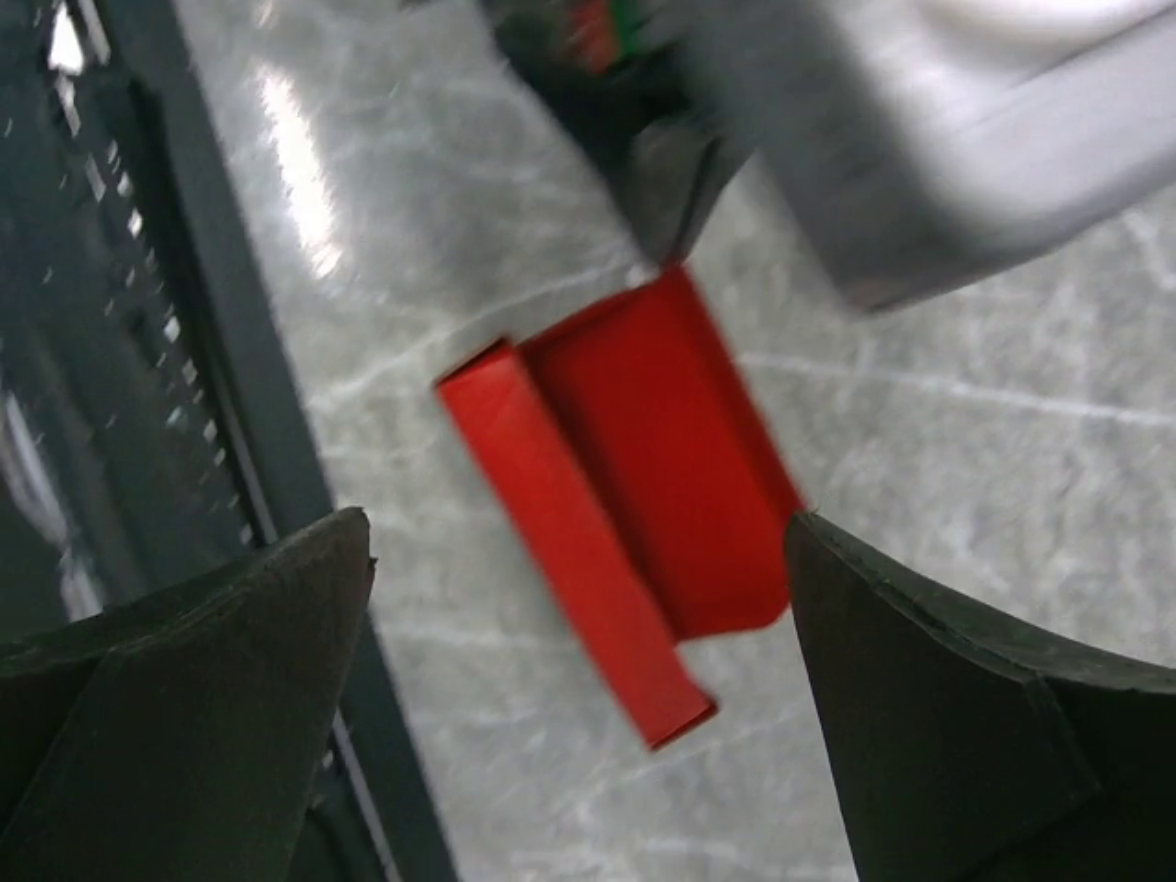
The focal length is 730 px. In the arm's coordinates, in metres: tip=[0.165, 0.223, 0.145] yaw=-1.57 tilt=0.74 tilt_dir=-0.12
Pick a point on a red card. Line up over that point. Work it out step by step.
Red card: pixel (614, 430)
Spot straight below the gripper: (563, 471)
Error right in the picture ≈ 0.021 m
Error up in the picture ≈ 0.004 m
Picture right, in the arm's axes = (cos(yaw), sin(yaw)) = (cos(-1.57), sin(-1.57)) = (0.001, -1.000)
Picture up, in the arm's axes = (-sin(yaw), cos(yaw)) = (1.000, 0.001)
Move = error right × picture right + error up × picture up = 0.021 × (0.001, -1.000) + 0.004 × (1.000, 0.001) = (0.004, -0.021) m
New position = tip + move = (0.165, 0.223) + (0.004, -0.021) = (0.169, 0.202) m
Length of the move = √(0.004² + (-0.021)²) = 0.021 m
Lined up before the move (within 0.02 m)? 0.021 ≥ 0.02, so no
